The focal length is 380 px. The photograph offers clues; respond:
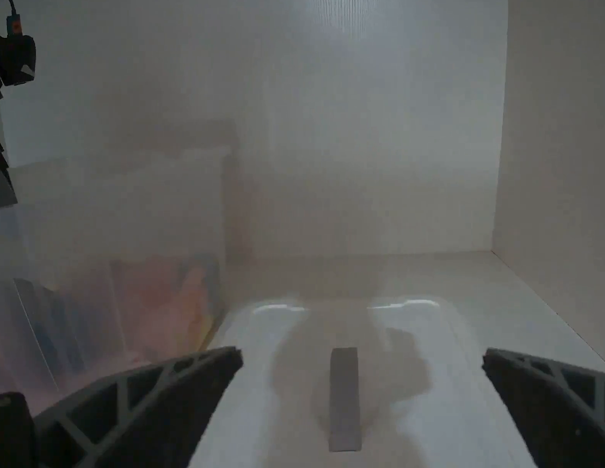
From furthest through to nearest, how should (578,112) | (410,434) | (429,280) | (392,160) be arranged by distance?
(392,160), (429,280), (578,112), (410,434)

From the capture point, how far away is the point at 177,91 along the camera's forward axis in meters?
0.670

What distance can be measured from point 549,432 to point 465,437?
9.82 inches

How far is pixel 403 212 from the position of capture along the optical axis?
69.4 centimetres

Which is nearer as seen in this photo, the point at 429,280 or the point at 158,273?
the point at 158,273

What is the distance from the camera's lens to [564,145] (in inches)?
16.74

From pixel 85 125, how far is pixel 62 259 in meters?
0.577

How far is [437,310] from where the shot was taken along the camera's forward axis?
0.472m

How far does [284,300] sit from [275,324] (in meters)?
0.062

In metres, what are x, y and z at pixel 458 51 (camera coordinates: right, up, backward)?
(0.258, 0.317, -0.595)

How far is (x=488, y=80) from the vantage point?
60.3 centimetres

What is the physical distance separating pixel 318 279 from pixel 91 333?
39.8 cm

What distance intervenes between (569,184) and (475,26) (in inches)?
13.30

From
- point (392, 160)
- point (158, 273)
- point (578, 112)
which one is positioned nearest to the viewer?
point (158, 273)

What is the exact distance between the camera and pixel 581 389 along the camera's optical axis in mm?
68

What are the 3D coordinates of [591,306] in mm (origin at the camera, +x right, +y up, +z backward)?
(336, -85, -373)

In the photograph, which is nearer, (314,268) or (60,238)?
(60,238)

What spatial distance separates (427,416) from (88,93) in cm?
75.6

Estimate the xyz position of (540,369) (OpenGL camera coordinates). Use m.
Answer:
(0.056, -0.033, -0.078)

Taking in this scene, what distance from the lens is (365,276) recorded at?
0.626 meters

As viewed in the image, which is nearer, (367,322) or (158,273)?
(158,273)

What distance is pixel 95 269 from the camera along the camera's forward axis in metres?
0.268

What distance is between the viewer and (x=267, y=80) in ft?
2.126
